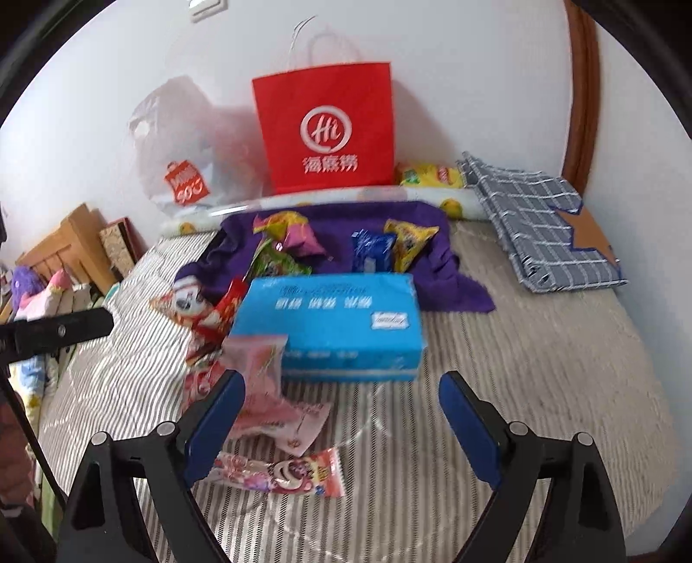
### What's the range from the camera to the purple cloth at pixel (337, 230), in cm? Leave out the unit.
41.4

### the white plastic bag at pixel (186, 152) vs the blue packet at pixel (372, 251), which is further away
white plastic bag

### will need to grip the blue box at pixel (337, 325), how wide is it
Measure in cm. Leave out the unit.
9.6

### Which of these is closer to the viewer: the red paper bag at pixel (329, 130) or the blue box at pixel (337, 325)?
blue box

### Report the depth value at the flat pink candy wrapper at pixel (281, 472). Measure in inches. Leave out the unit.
6.0

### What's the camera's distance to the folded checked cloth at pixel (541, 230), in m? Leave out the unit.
0.328

